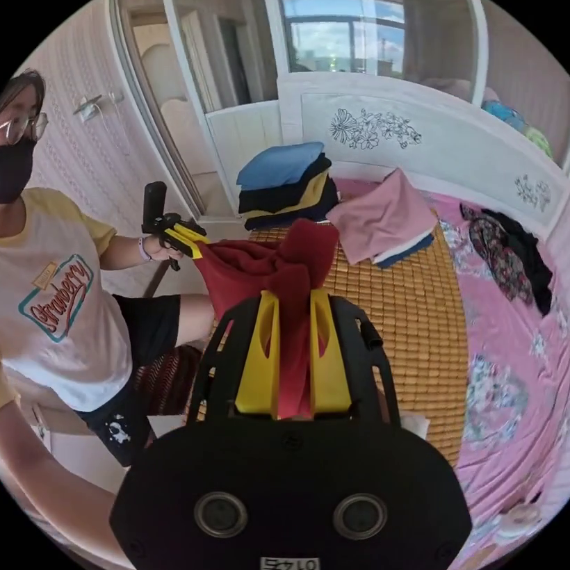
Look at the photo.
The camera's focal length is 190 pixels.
Operator: Is the separation between the point at 324,381 and the camera under 20 centimeters? (Y/N)
Robot: Y
Operator: Is the separation between the point at 295,203 and the camera under 100 centimeters? (Y/N)
Robot: Y
Operator: Is the separation between the point at 420,397 and the camera under 30 centimeters? (Y/N)
Robot: N
Operator: Is the separation between the point at 201,455 and the camera under 7.2 centimeters? (Y/N)
Robot: Y
Operator: Is the separation between the point at 350,399 and the camera under 3.6 centimeters? (Y/N)
Robot: N
Operator: Is the separation between the point at 427,377 and the camera under 96 centimeters? (Y/N)
Robot: Y
